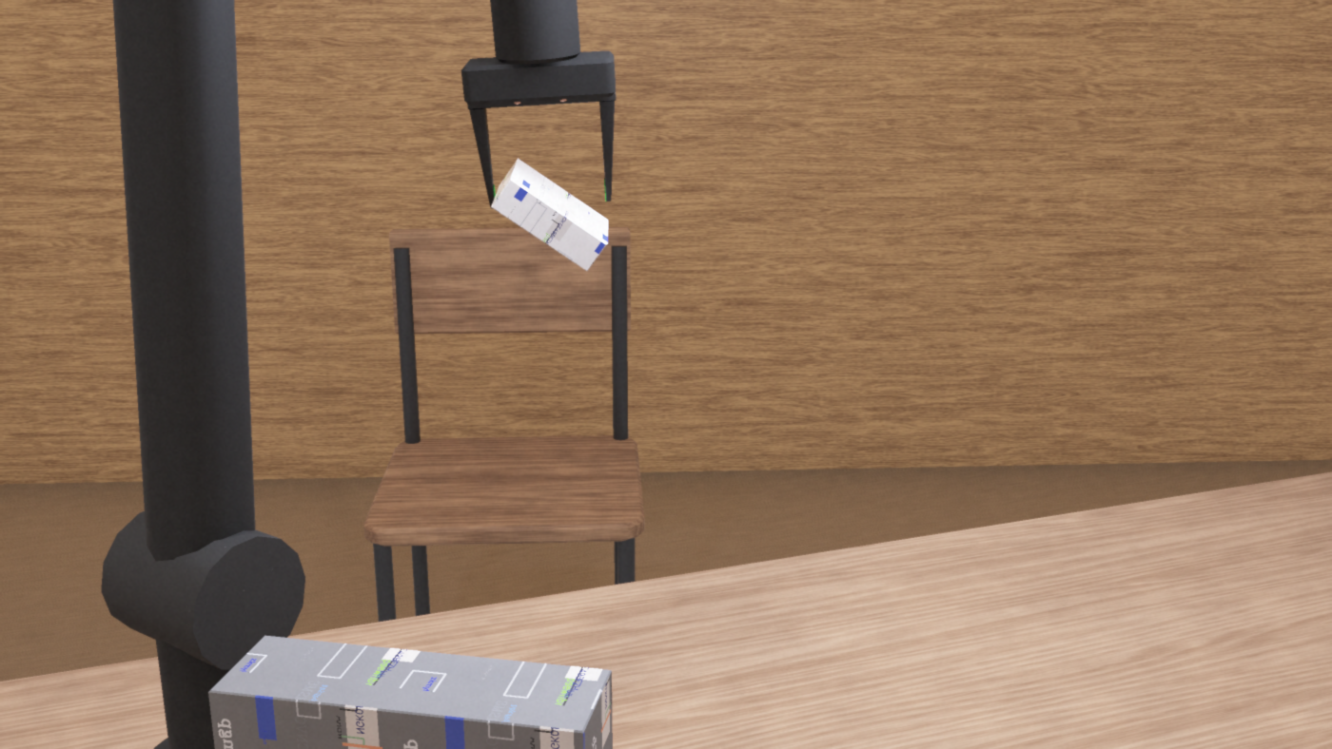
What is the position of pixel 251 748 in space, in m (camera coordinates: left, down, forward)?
(0.209, 0.188, 0.657)

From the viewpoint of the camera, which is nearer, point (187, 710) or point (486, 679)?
point (486, 679)

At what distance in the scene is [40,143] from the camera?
124.65 inches

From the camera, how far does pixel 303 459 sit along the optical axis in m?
3.440

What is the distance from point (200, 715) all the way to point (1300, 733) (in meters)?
0.745

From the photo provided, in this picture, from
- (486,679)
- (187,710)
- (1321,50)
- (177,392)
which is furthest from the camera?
(1321,50)

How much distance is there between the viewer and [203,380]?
0.739 meters

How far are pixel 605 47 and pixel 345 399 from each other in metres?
1.124

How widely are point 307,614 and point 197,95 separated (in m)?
2.178

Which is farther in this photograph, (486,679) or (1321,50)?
(1321,50)

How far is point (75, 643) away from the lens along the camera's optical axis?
260.5cm

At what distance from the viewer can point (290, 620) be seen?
0.802 m

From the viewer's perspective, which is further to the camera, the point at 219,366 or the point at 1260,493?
the point at 1260,493

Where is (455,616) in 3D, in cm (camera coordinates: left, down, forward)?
(17.6, 20.2, 109.2)

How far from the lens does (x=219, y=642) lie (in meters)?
0.759

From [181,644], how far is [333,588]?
214.4 centimetres

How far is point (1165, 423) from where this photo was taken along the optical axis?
354.5 centimetres

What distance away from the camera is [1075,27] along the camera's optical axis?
10.568 ft

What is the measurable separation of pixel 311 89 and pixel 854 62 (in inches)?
52.24

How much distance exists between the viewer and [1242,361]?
3.504m

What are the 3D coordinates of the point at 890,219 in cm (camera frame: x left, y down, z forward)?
(-57.2, -39.7, 333.7)

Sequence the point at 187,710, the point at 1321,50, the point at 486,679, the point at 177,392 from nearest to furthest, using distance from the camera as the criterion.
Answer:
the point at 486,679
the point at 177,392
the point at 187,710
the point at 1321,50

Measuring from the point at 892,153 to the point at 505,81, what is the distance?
245.9 cm
